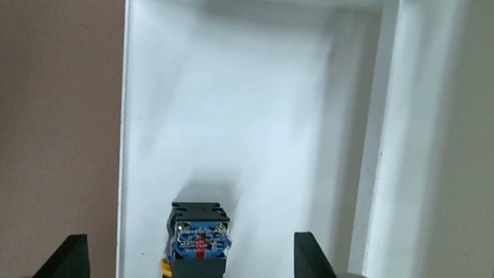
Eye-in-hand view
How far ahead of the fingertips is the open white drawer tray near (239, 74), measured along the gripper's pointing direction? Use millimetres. 68mm
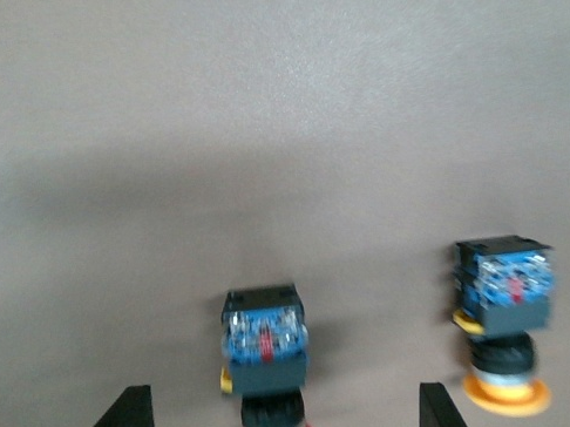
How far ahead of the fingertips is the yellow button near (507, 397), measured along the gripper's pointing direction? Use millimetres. 42mm
